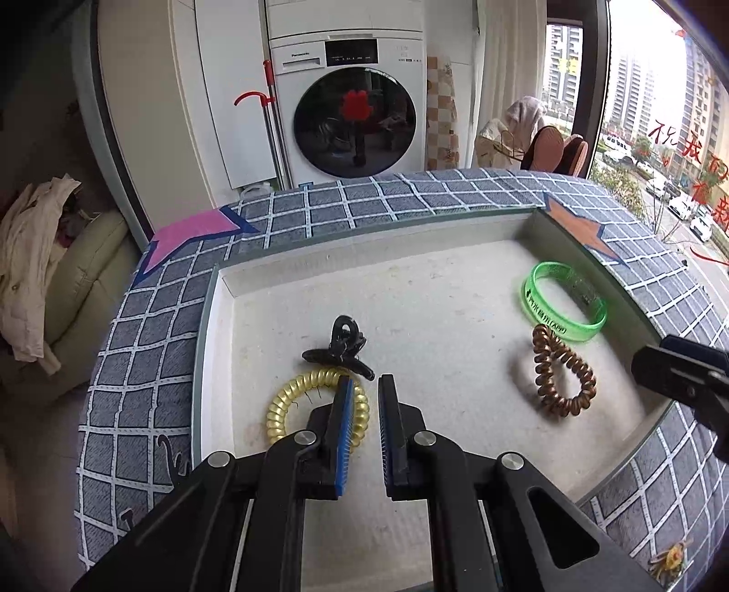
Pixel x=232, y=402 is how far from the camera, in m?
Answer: 0.148m
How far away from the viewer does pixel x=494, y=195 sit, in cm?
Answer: 30.8cm
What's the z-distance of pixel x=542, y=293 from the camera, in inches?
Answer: 7.6in
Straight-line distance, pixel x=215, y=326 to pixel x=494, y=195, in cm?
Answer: 33.4cm
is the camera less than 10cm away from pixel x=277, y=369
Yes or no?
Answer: no
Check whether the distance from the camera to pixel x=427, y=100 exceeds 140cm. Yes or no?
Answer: no
